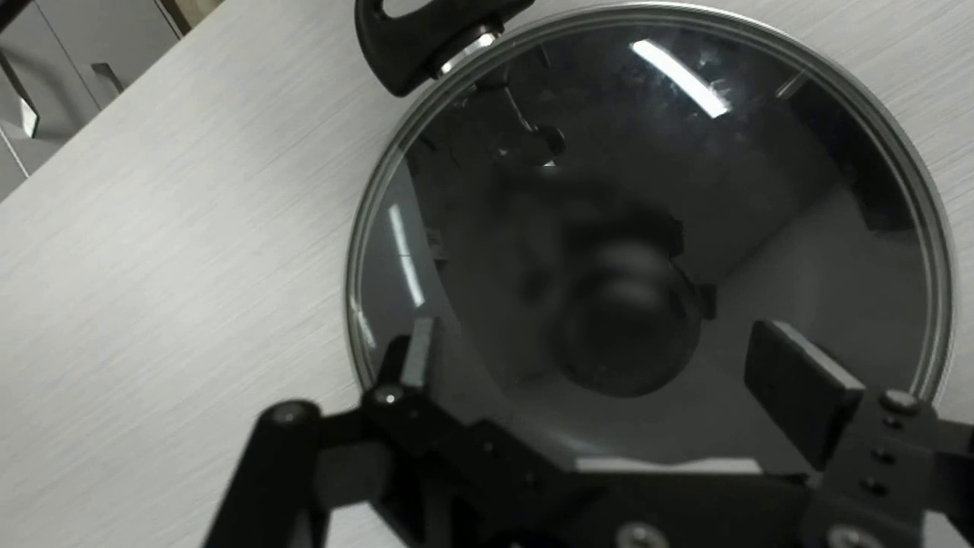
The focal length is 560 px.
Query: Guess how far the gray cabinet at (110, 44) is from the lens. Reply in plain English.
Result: Along the camera's viewing axis, the gray cabinet at (110, 44) is 38.1 inches out.
